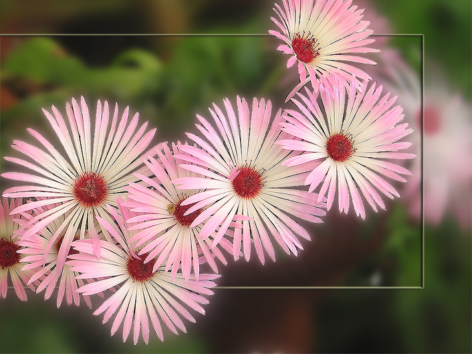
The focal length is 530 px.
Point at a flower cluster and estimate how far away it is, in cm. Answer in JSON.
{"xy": [192, 181], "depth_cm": 11.7}
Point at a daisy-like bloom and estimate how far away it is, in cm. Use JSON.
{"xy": [77, 172], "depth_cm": 13.1}
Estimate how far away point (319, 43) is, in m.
0.129
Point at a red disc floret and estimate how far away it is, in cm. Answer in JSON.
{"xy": [90, 189], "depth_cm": 12.8}
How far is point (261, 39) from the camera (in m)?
0.173
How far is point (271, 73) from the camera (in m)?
0.174
